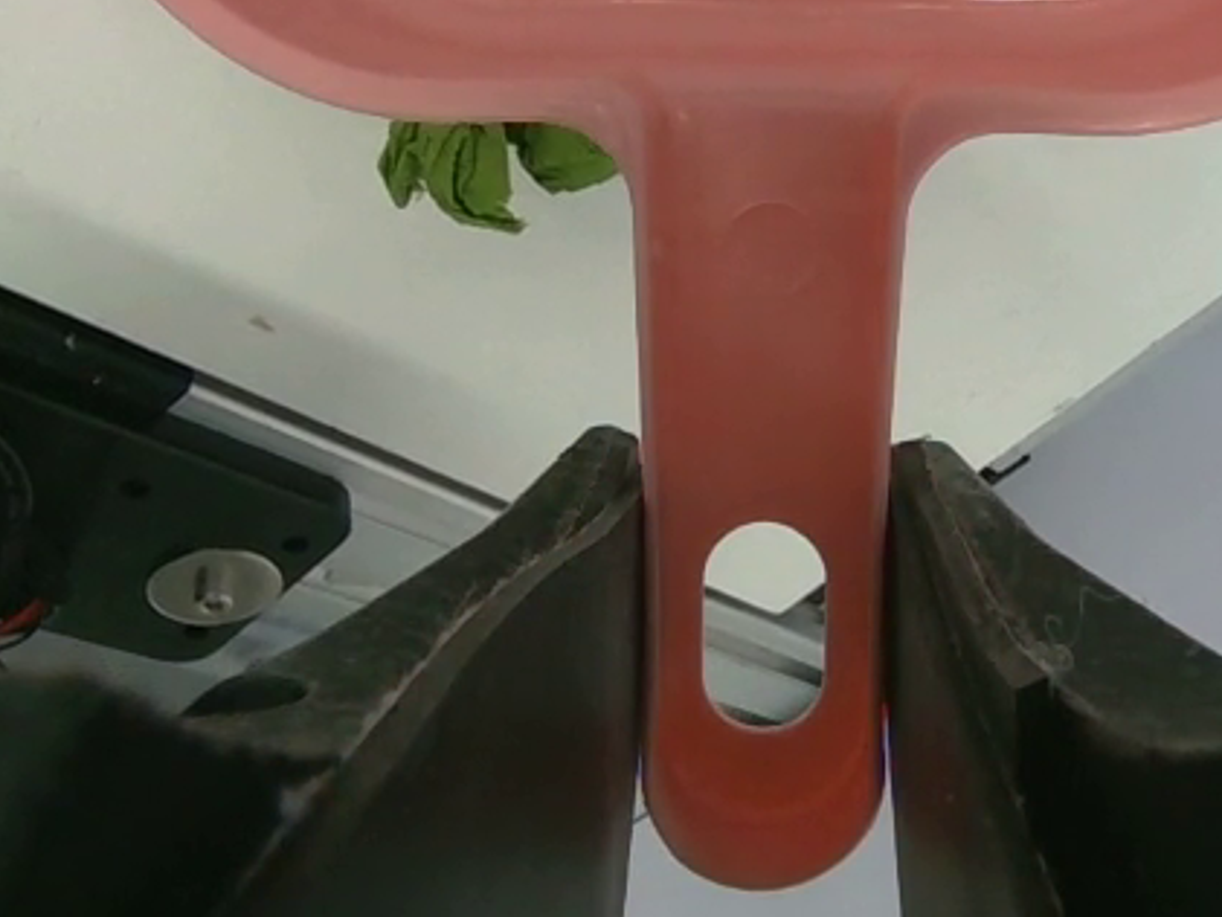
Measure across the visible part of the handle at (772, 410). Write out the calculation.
Physical size ≈ 7.4 cm
Edges: (772, 108), (772, 886)
Apparent size = 886 − 108 = 778 px
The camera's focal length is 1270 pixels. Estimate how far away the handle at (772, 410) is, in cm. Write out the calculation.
Depth = focal length × physical size ÷ apparent size = 1270 × 7.4 ÷ 778 = 12.1 cm
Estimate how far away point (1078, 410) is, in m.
0.374
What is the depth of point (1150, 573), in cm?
38.0
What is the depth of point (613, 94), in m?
0.111
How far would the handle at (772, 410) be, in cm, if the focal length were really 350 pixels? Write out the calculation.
Depth = focal length × physical size ÷ apparent size = 350 × 7.4 ÷ 778 = 3.3 cm
